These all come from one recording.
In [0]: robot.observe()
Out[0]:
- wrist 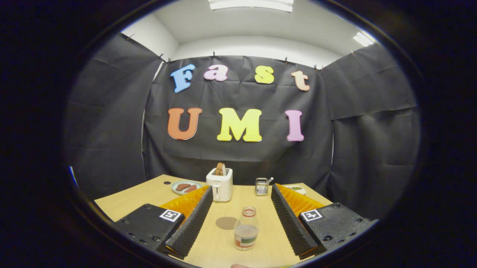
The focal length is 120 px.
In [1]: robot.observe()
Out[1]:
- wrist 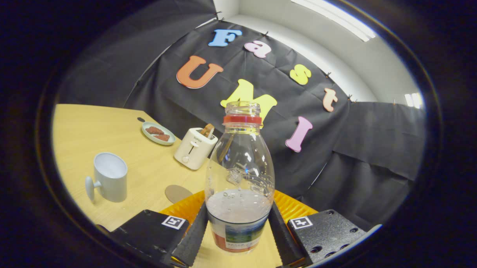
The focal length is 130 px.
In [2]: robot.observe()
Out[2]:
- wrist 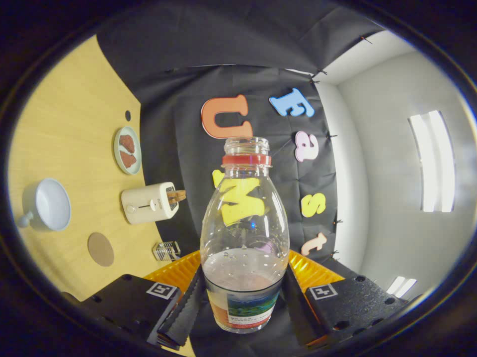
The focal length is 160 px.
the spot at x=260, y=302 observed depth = 7.9 cm
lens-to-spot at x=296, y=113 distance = 103.0 cm
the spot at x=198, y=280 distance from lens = 8.6 cm
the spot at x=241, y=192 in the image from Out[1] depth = 8.0 cm
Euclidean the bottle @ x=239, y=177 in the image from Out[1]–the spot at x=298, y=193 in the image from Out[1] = 116.7 cm
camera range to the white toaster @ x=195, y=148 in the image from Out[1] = 46.7 cm
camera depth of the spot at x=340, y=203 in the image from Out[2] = 126.2 cm
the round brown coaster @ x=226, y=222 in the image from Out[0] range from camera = 36.1 cm
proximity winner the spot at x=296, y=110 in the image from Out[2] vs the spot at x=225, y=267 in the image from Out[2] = the spot at x=225, y=267 in the image from Out[2]
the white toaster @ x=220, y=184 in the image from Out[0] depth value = 53.1 cm
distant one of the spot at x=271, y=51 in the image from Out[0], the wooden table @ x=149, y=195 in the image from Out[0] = the spot at x=271, y=51 in the image from Out[0]
